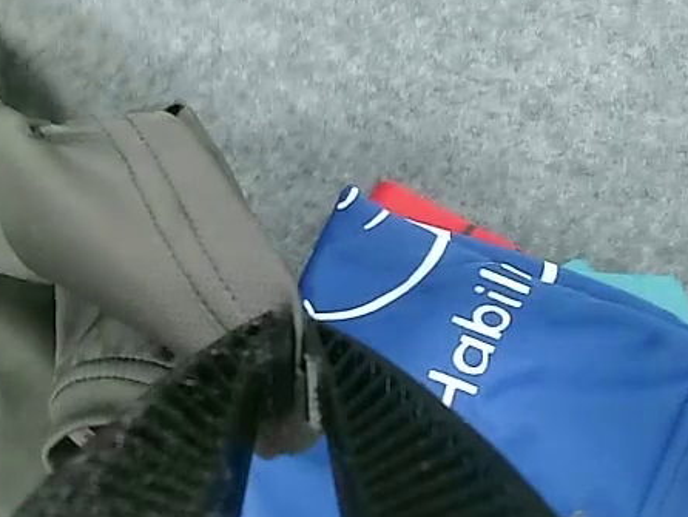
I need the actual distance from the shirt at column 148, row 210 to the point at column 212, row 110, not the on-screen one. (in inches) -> The distance is about 5.1 inches.
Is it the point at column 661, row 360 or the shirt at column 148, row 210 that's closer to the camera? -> The shirt at column 148, row 210 is nearer the lens.
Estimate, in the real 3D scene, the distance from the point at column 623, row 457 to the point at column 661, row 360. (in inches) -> Close to 1.4 inches.
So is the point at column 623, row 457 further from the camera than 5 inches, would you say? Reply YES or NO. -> YES
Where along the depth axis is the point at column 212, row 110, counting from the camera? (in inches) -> About 11.1 inches.
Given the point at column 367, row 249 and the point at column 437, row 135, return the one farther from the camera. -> The point at column 437, row 135 is the more distant one.
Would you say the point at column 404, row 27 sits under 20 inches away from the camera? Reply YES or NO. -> YES
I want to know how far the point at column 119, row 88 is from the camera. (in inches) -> Around 10.9 inches.
